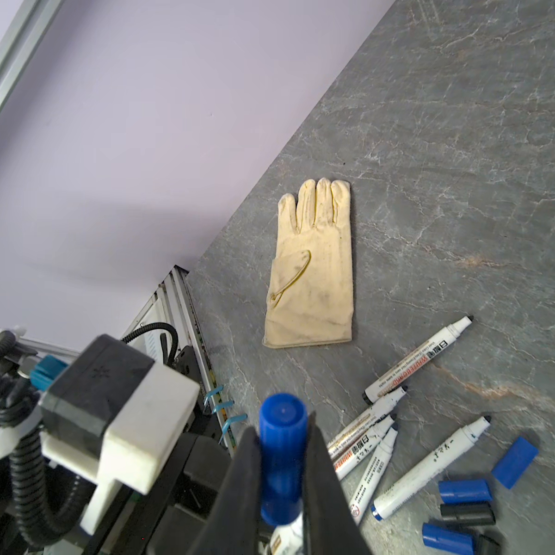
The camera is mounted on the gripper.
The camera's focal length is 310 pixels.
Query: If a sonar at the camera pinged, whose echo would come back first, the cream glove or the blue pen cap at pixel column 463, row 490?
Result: The blue pen cap.
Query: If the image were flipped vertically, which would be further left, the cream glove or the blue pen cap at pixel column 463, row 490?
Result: The cream glove.
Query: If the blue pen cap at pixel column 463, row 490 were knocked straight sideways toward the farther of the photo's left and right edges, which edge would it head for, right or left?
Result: Left.
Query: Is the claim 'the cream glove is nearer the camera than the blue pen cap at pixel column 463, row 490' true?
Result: No.
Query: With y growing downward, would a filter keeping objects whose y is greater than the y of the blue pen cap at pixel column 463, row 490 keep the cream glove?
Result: No.
